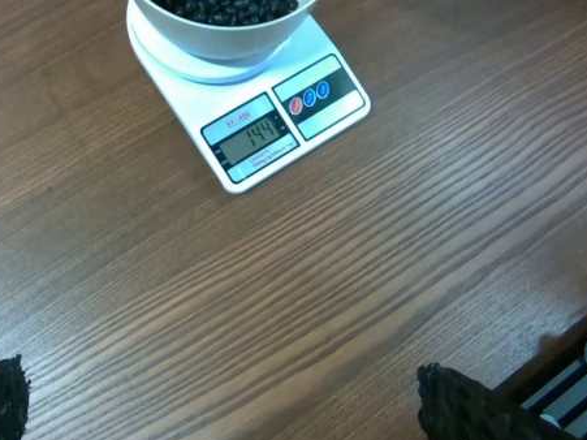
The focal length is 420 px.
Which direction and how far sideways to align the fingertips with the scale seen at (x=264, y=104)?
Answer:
right 1.0 inches
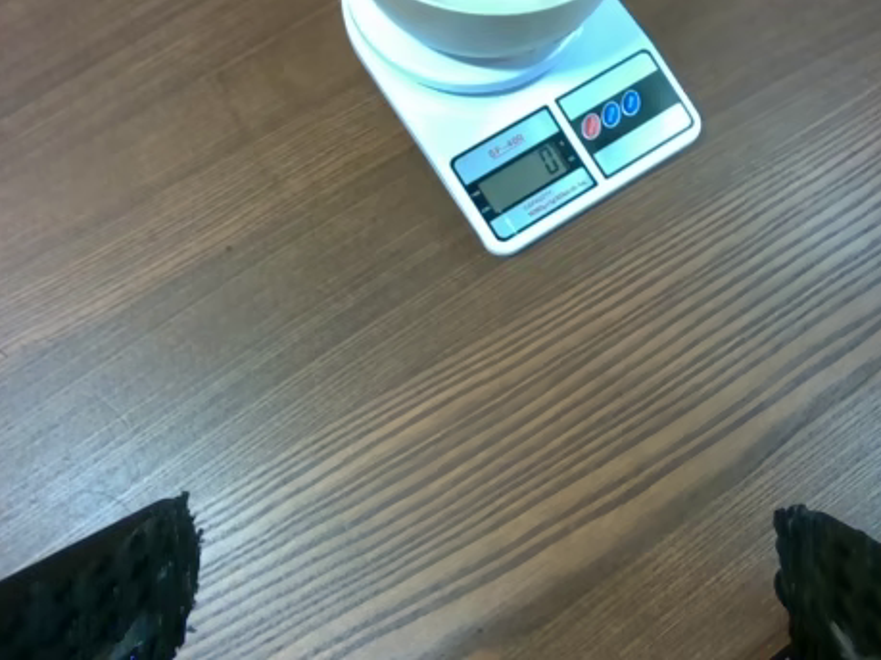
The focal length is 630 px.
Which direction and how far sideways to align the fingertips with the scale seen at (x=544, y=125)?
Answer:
right 1.0 inches
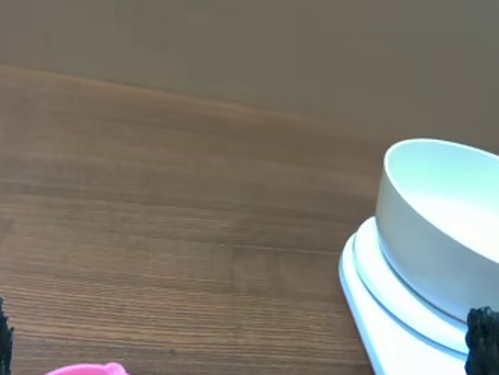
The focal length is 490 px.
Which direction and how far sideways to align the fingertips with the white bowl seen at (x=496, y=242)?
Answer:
right 7.8 inches
